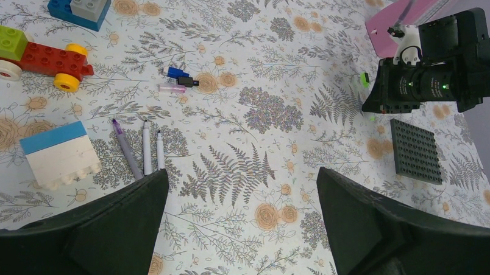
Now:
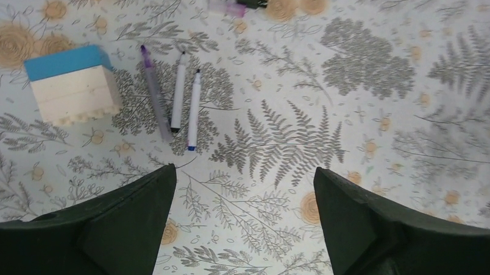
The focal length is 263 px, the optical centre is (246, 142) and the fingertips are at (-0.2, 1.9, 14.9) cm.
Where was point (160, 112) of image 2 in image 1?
[135, 165]
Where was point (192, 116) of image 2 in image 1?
[160, 164]
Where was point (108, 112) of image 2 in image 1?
[93, 170]
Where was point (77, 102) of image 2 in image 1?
[68, 164]
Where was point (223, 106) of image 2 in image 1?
[182, 154]
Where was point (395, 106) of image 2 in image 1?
[297, 135]
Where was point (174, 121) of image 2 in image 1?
[147, 170]
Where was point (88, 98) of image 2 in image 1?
[78, 160]
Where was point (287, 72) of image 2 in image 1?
[222, 124]
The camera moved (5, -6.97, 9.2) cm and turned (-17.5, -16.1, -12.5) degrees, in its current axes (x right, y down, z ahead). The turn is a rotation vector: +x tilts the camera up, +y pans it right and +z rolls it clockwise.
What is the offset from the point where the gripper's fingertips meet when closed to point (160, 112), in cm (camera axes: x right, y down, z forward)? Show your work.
Match in image 1: (135, 165)
Lens distortion: small
With the camera's turn undone = (135, 165) rotated by (17.5, 16.1, 12.5) degrees = (219, 69)
Parallax in x = 219 - 160 = 59 px
Pixels from centre = 219 - 246 = -27 px
Depth = (focal length × move right - pixels from centre × move ahead) / parallax = (263 × 5 - (-27) × 9.2) / 59 = (1315 - (-248.4)) / 59 = 1563.4 / 59 = 26.5 cm
Right of the camera = (x - centre x) × depth / focal length = (160 - 246) × 26.5 / 263 = -8.7 cm
Down from the camera = (y - centre y) × depth / focal length = (112 - 142) × 26.5 / 263 = -3.0 cm
From the fingertips = (right, down, depth) - fingertips = (-8.7, -3.0, 26.5) - (-0.2, 1.9, 14.9) = (-8.5, -4.9, 11.6) cm
Between the fingers? no
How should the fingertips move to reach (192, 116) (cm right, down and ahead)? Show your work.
Match in image 1: (160, 164)
Lens distortion: small
With the camera's turn undone = (160, 164) rotated by (17.5, 16.1, 12.5) degrees = (242, 73)
Parallax in x = 242 - 192 = 50 px
Pixels from centre = 242 - 246 = -4 px
Depth = (focal length × move right - pixels from centre × move ahead) / parallax = (263 × 5 - (-4) × 9.2) / 50 = (1315 - (-36.8)) / 50 = 1351.8 / 50 = 27.0 cm
Right of the camera = (x - centre x) × depth / focal length = (192 - 246) × 27.0 / 263 = -5.5 cm
Down from the camera = (y - centre y) × depth / focal length = (116 - 142) × 27.0 / 263 = -2.7 cm
From the fingertips = (right, down, depth) - fingertips = (-5.5, -2.7, 27.0) - (-0.2, 1.9, 14.9) = (-5.3, -4.6, 12.1) cm
Between the fingers? no
